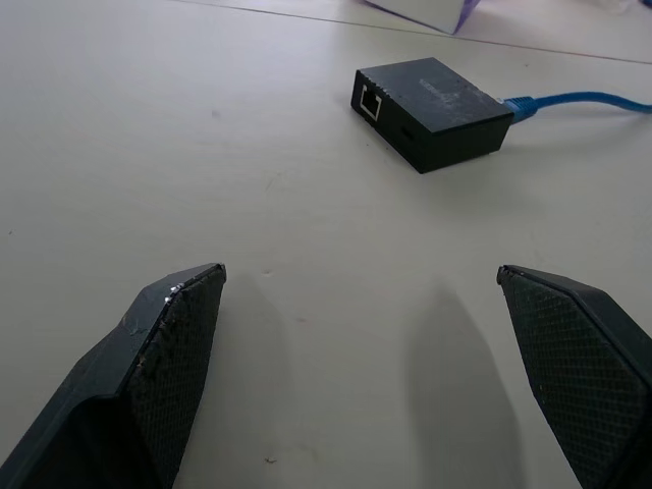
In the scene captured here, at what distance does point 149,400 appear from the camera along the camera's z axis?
62mm

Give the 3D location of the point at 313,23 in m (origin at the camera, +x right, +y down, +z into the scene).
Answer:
(-0.009, -0.138, 0.246)

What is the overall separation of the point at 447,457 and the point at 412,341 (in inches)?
1.17

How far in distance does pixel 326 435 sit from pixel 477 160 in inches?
5.50

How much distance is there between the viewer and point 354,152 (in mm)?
169

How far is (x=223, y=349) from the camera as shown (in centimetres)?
10.0

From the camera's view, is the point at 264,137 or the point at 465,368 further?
the point at 264,137

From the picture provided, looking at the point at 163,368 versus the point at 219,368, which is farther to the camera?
the point at 219,368

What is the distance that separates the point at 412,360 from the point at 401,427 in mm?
18

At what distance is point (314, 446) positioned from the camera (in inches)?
3.53

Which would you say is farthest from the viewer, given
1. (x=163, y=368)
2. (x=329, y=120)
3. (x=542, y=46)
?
(x=542, y=46)

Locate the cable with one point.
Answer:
[573, 97]

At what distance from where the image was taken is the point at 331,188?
0.488 ft

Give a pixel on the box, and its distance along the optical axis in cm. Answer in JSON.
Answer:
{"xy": [433, 110], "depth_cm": 16.4}

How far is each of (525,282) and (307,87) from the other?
14.6cm

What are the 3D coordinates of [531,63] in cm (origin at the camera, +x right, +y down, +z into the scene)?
(13.7, -12.3, 26.8)

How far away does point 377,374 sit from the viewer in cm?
10.3

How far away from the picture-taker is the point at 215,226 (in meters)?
0.126

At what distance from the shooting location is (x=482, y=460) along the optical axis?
0.305ft
